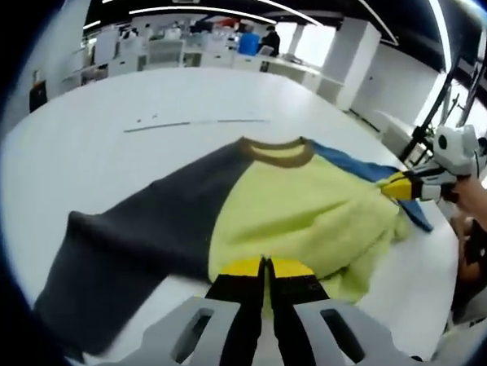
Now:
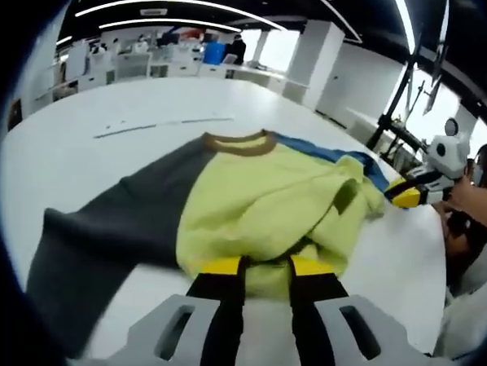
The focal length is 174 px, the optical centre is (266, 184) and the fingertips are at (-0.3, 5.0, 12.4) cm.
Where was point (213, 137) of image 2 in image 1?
[250, 142]
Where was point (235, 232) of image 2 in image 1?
[269, 251]
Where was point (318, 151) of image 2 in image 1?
[353, 165]
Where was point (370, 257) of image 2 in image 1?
[387, 283]
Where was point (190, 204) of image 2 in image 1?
[224, 217]
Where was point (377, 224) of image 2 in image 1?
[399, 248]
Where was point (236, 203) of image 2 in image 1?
[271, 220]
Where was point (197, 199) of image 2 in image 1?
[231, 212]
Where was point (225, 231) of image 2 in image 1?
[259, 249]
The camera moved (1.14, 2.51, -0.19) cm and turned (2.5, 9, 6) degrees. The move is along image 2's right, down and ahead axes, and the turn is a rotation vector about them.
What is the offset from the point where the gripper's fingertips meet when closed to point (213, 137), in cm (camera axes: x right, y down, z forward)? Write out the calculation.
Match in image 1: (250, 142)
Lens distortion: too large to triangulate
Depth ≈ 25.6 cm
Right of the camera ≈ -8.2 cm
Down from the camera ≈ -7.4 cm
Offset = (right, down, depth) − fingertips = (-8.2, -7.4, 25.6) − (-0.3, 5.0, 12.4) = (-7.9, -12.4, 13.2) cm
Between the fingers? no
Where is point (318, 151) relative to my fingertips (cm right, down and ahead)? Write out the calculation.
Match in image 1: (353, 165)
Lens distortion: too large to triangulate
Depth ≈ 32.8 cm
Right of the camera ≈ 10.3 cm
Down from the camera ≈ -6.7 cm
Offset = (right, down, depth) − fingertips = (10.3, -6.7, 32.8) − (-0.3, 5.0, 12.4) = (10.6, -11.7, 20.4) cm
Between the fingers? no
